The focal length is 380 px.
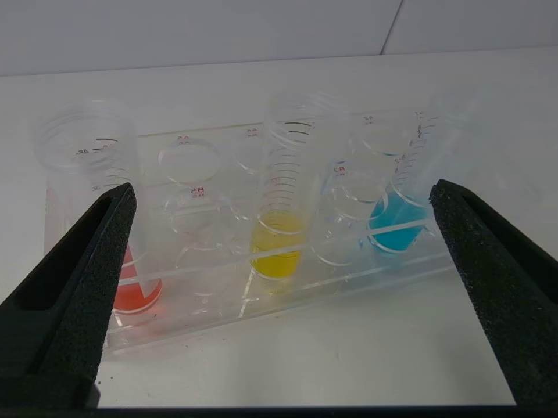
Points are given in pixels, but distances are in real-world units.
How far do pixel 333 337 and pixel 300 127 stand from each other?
176mm

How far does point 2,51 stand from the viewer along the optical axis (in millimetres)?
290

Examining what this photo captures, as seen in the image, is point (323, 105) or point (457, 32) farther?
point (457, 32)

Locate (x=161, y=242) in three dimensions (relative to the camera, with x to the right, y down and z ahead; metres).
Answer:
(-0.074, 0.021, 0.232)

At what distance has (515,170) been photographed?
34.4 cm

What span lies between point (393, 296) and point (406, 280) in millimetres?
17

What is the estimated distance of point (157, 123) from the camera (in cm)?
30.3

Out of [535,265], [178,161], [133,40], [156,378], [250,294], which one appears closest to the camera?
[535,265]

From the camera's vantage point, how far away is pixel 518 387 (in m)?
0.081

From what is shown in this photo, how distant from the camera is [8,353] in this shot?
2.38 inches

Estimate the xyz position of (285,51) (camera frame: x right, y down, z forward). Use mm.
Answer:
(6, -163, 386)

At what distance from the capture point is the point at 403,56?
0.439 meters

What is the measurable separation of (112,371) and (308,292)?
0.118 metres

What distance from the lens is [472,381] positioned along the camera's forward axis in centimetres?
21.8

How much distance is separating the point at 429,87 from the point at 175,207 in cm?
30.6

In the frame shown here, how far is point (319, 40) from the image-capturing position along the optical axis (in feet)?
1.277

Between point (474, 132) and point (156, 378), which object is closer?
point (156, 378)

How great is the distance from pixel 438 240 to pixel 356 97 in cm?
16.7

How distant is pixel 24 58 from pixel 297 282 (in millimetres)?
293

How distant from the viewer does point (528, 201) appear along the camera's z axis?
0.321 m

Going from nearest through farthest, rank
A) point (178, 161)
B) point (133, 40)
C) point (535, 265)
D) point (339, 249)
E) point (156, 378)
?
point (535, 265) < point (156, 378) < point (339, 249) < point (178, 161) < point (133, 40)

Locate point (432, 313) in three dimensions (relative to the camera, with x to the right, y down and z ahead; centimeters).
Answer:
(9.6, 6.5, 24.1)

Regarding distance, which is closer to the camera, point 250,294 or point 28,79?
point 250,294
